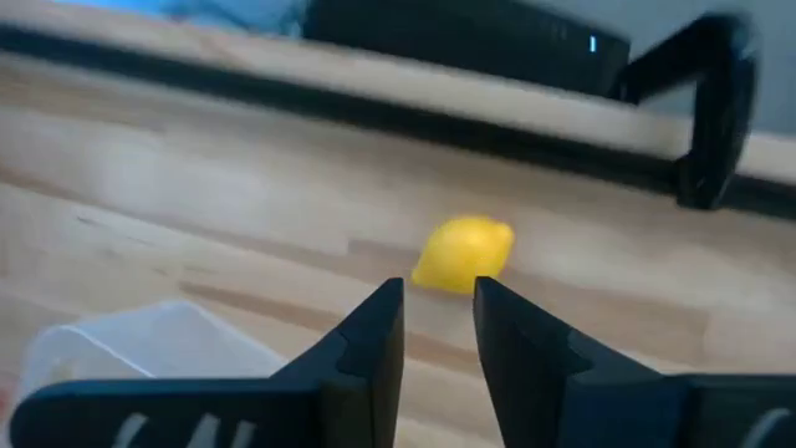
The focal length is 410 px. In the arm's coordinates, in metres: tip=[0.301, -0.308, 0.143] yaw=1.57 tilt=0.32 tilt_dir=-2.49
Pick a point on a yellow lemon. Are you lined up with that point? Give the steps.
Yellow lemon: at (468, 247)
Spot straight below the gripper: (467, 235)
Offset right in the image ≈ 0.000 m
Offset up in the image ≈ -0.007 m
Image right, in the arm's axes = (cos(yaw), sin(yaw)) = (cos(1.57), sin(1.57)) = (0.001, 1.000)
Image up, in the arm's axes = (-sin(yaw), cos(yaw)) = (-1.000, 0.001)
Move = offset right * image right + offset up * image up = 0.000 * (0.001, 1.000) + (-0.007) * (-1.000, 0.001) = (0.007, 0.000) m
Target = tip + move = (0.301, -0.308) + (0.007, 0.000) = (0.308, -0.308) m
Distance to move = sqrt(0.007^2 + 0.000^2) = 0.007 m
Lined up (within 0.02 m)? 0.007 < 0.02, so yes
